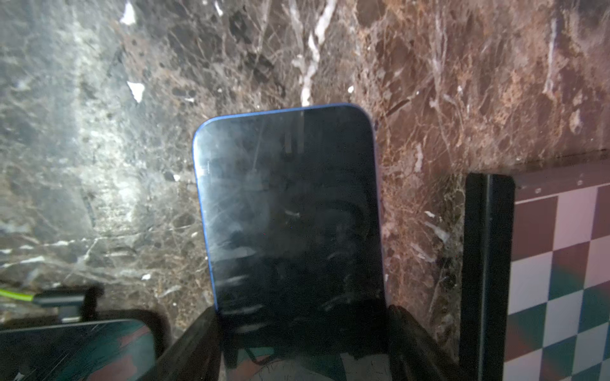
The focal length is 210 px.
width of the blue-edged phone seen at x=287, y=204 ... 3 in.
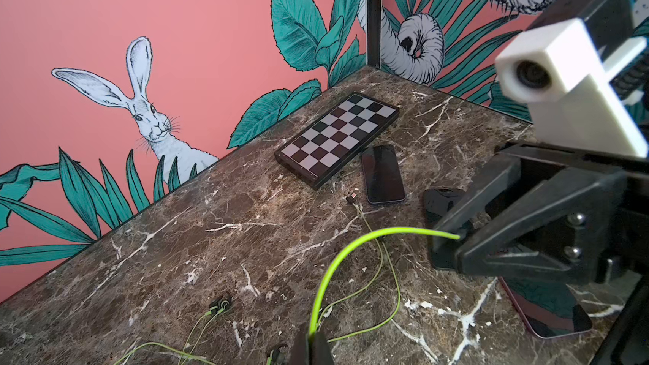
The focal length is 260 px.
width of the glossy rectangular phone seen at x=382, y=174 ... 3 in.
